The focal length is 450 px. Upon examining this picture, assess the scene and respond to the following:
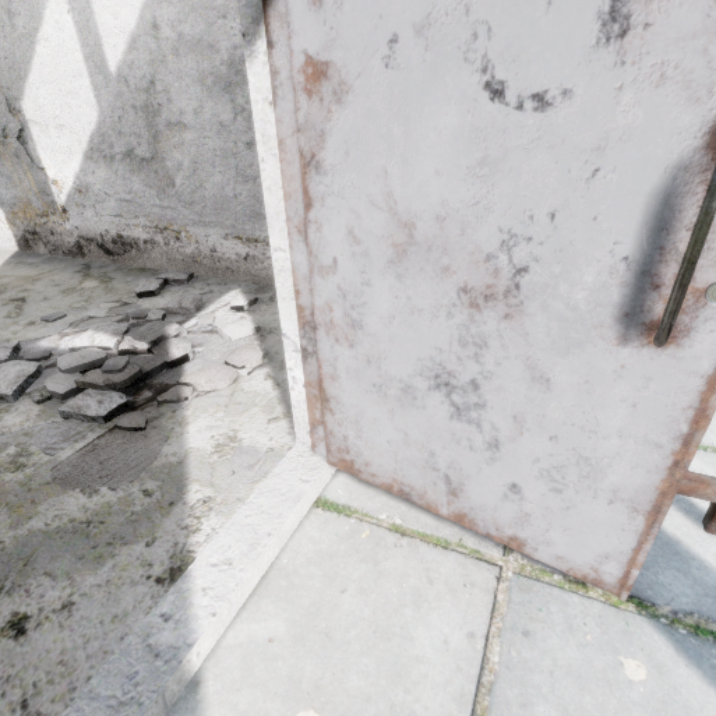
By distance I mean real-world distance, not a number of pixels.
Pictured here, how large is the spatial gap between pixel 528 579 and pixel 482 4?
1.64 m

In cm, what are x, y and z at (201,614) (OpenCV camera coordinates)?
(-48, 80, 135)

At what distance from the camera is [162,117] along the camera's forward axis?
370cm

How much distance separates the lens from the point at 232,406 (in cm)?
235

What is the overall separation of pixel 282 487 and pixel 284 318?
0.69m

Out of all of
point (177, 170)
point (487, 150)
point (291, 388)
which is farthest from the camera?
point (177, 170)

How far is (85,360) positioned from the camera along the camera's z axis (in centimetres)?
259

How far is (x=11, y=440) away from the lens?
2.14 metres

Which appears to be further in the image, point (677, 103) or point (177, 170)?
point (177, 170)

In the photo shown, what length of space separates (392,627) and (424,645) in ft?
0.37

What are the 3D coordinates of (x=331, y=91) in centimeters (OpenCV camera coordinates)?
(-7, -70, 122)

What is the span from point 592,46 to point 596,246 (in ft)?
1.24

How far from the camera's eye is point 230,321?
3296 millimetres

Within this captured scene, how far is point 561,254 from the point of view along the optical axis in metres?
1.05

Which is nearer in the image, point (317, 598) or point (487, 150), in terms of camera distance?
point (487, 150)

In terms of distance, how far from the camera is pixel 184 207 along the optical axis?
401 centimetres

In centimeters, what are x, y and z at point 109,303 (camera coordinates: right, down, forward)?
(-202, -43, 369)

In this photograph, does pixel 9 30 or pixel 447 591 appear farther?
pixel 9 30

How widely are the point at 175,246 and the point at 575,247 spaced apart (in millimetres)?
3996

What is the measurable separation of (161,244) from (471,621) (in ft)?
13.6

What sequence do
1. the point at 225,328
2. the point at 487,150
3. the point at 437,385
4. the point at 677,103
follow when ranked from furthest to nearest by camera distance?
the point at 225,328 > the point at 437,385 > the point at 487,150 > the point at 677,103

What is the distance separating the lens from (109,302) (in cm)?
372

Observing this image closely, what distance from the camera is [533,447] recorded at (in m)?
1.31
